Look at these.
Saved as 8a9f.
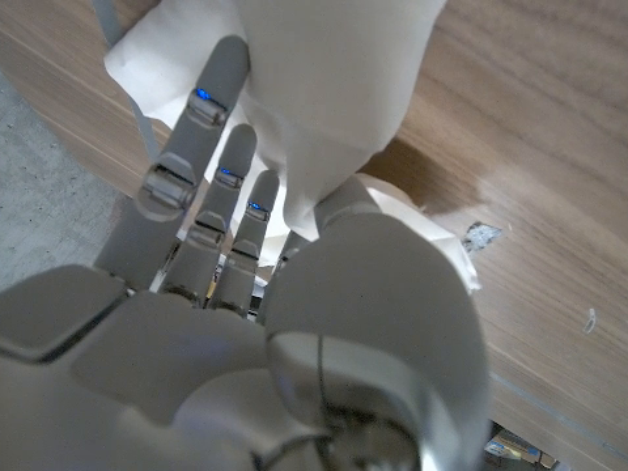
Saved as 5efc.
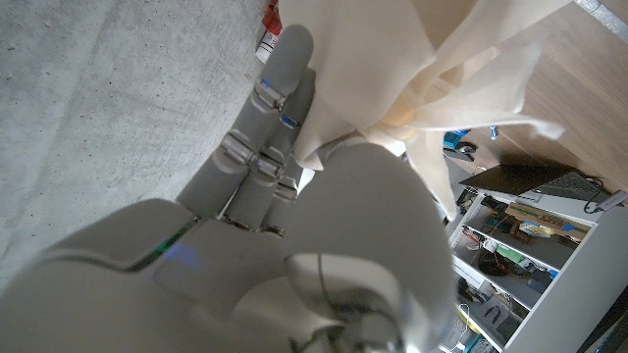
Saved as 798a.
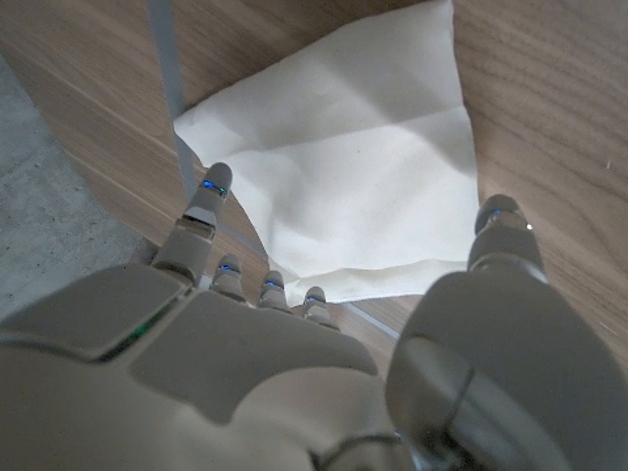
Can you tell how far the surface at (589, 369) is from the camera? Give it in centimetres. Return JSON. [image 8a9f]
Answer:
{"answer_cm": 28.5}
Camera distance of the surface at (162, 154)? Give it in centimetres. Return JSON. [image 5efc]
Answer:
{"answer_cm": 73.7}
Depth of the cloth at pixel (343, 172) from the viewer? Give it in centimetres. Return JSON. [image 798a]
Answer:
{"answer_cm": 17.6}
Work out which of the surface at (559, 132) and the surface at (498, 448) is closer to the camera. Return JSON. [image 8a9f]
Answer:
{"answer": "surface at (559, 132)"}
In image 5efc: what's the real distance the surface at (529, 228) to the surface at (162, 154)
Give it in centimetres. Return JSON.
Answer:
{"answer_cm": 286.3}
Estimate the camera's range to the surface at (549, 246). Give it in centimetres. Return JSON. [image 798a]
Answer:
{"answer_cm": 17.7}
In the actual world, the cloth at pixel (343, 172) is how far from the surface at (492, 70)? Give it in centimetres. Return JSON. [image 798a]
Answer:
{"answer_cm": 8.7}
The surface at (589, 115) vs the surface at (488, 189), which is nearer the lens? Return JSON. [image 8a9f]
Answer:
{"answer": "surface at (589, 115)"}
